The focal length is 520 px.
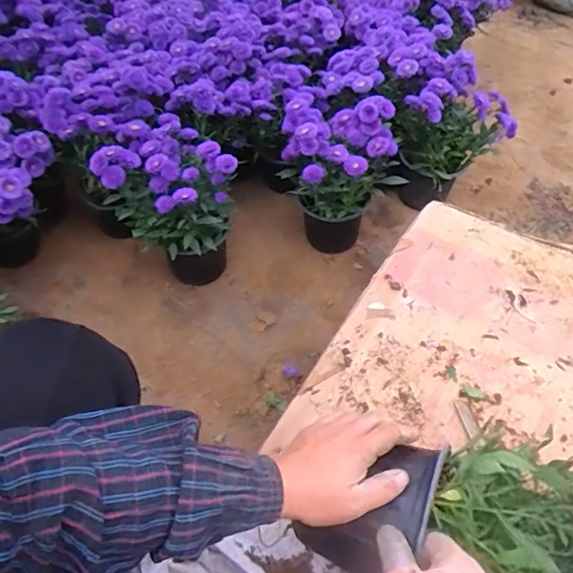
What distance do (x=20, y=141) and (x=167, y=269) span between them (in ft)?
1.220

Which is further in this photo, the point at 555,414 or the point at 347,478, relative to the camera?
the point at 555,414

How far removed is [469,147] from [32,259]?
100.1 centimetres

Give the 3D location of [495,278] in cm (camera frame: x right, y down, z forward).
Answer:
(33.3, -1.2, 83.2)

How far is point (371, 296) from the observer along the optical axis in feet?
2.691

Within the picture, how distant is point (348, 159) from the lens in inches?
39.17

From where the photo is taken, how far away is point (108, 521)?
0.379m

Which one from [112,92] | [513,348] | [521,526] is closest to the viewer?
[521,526]

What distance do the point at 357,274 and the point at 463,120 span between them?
40.1 cm

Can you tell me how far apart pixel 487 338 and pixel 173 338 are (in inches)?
23.20

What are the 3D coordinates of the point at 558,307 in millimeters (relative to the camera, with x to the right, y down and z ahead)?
(414, 32, 794)

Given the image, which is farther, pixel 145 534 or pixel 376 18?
pixel 376 18

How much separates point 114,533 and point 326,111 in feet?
3.153

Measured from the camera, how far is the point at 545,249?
2.845ft

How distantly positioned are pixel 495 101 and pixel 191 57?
656 millimetres

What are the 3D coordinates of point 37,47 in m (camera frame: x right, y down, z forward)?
(-0.593, -0.570, 1.241)

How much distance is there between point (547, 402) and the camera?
0.690m

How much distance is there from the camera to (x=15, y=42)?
49.09 inches

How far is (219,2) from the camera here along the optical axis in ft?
4.242

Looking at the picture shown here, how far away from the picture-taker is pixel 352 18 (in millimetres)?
1309

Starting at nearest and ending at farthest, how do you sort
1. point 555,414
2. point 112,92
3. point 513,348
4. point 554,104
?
point 555,414, point 513,348, point 112,92, point 554,104

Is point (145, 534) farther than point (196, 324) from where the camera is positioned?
No

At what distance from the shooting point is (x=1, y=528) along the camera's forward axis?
1.045ft
